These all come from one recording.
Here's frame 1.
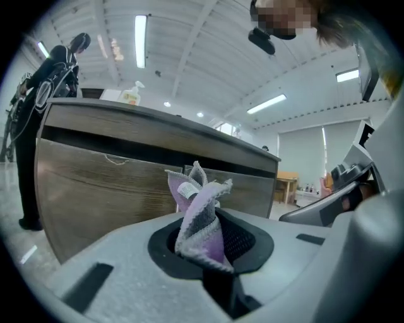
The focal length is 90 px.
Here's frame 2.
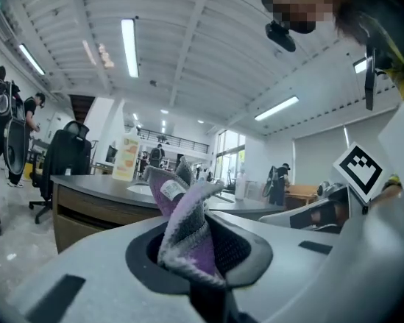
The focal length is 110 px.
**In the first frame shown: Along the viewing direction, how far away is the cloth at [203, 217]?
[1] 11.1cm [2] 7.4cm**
[2] 7.4cm

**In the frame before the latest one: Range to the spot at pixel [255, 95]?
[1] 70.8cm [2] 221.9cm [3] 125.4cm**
[2] 221.9cm

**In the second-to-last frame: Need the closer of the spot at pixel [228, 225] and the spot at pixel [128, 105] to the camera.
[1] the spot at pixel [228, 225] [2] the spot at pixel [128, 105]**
[1] the spot at pixel [228, 225]

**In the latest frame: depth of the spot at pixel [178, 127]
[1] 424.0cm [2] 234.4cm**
[1] 424.0cm

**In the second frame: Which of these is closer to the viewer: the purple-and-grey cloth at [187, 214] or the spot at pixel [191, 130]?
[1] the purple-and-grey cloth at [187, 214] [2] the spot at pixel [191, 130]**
[1] the purple-and-grey cloth at [187, 214]

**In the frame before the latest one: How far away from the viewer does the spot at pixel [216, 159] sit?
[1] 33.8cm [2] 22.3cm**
[2] 22.3cm

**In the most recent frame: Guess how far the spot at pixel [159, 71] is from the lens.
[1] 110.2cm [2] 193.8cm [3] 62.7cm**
[2] 193.8cm

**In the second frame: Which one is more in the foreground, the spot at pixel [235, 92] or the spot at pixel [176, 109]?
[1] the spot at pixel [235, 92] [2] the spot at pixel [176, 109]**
[1] the spot at pixel [235, 92]

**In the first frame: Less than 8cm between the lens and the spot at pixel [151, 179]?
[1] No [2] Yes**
[1] No

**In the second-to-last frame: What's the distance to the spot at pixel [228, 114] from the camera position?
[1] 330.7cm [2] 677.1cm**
[1] 330.7cm

